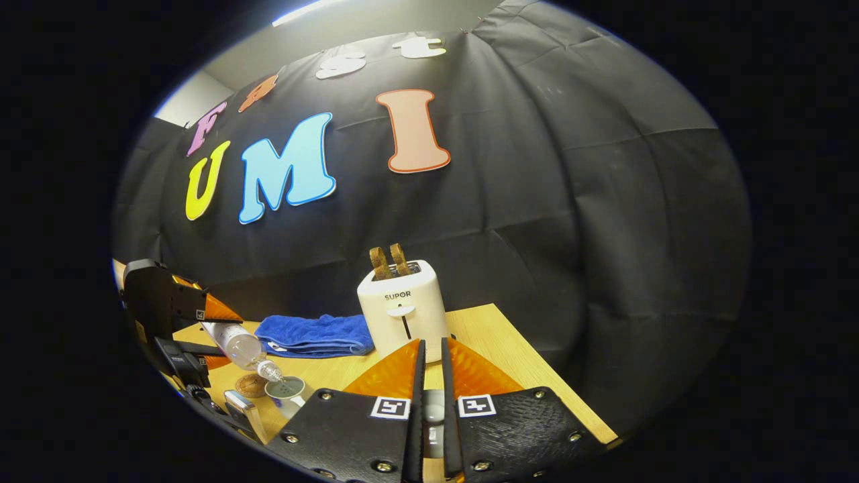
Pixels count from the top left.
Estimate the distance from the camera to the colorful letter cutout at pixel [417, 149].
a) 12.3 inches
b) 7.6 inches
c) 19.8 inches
c
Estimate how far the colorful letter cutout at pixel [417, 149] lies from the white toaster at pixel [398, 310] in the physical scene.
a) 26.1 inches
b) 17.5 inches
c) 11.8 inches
b
